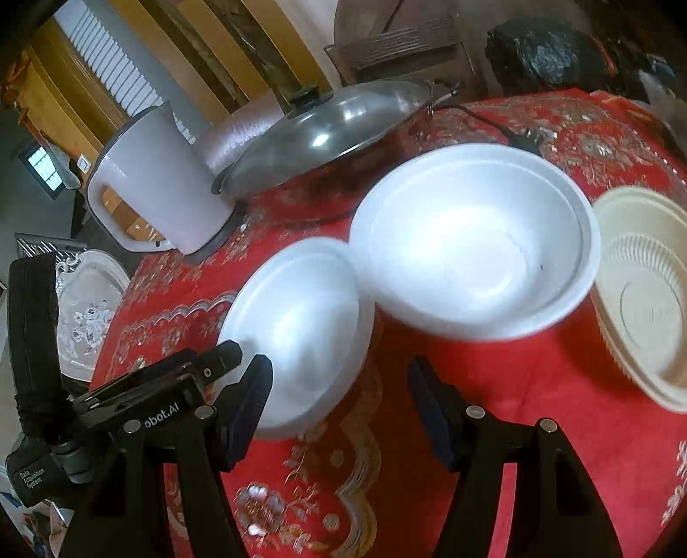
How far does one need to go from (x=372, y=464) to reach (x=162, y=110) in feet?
1.49

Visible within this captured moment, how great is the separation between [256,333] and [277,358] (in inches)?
0.99

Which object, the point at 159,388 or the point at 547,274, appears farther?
the point at 547,274

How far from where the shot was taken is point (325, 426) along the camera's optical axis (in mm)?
151

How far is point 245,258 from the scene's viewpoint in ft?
1.03

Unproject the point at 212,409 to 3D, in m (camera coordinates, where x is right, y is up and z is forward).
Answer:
(-0.043, -0.042, 0.072)

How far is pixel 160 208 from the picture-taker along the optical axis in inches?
12.01

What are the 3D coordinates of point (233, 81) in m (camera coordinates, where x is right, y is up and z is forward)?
(-0.345, 0.639, 0.628)

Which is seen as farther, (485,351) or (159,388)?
(485,351)

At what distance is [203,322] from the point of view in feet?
0.91

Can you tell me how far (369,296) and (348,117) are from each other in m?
0.29

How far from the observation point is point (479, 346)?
140 millimetres

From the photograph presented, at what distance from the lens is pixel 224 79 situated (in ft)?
2.08

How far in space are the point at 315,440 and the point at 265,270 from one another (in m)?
0.13

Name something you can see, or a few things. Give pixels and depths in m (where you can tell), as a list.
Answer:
- round white foam bowl (477,243): 0.172 m
- ribbed cream plastic bowl (646,309)
- matte white foam plate (299,335): 0.192 m

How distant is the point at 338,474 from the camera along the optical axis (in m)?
0.13

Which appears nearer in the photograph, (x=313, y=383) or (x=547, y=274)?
(x=547, y=274)

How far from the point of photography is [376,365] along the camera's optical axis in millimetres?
164
